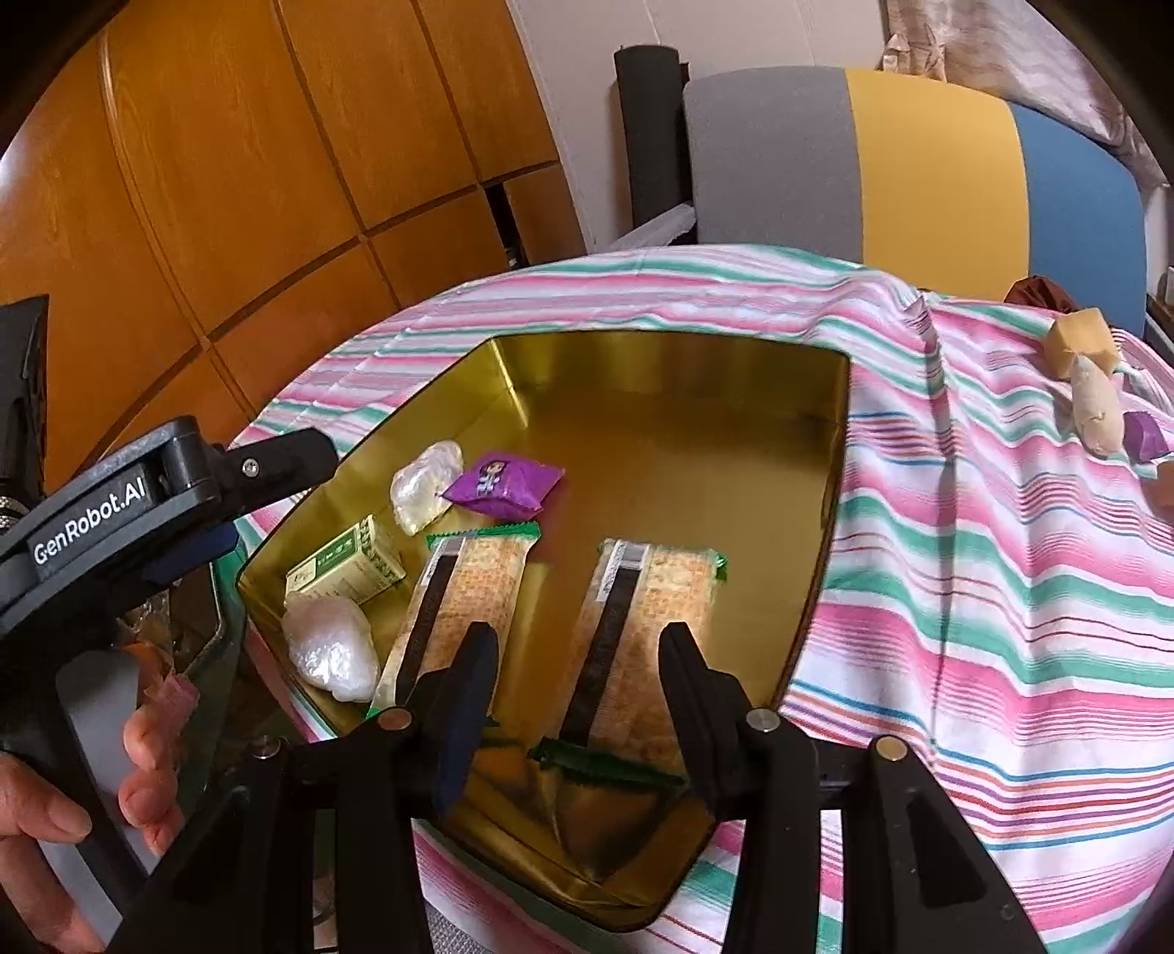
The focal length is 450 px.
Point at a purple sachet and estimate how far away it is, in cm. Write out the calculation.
Location: (505, 484)
Edges: (493, 517), (512, 454)
Apparent span = √((512 - 493)² + (517 - 454)²) = 66 px
True span ≈ 3.6 cm
Distance = focal length · true span / apparent span = 450 · 3.6 / 66 = 24.5 cm
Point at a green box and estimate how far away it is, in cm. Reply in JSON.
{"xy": [343, 563], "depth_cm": 22.0}
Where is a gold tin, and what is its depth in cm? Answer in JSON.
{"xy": [662, 353], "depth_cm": 28.3}
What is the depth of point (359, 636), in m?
0.177
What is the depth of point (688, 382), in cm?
28.8
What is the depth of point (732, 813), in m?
0.062
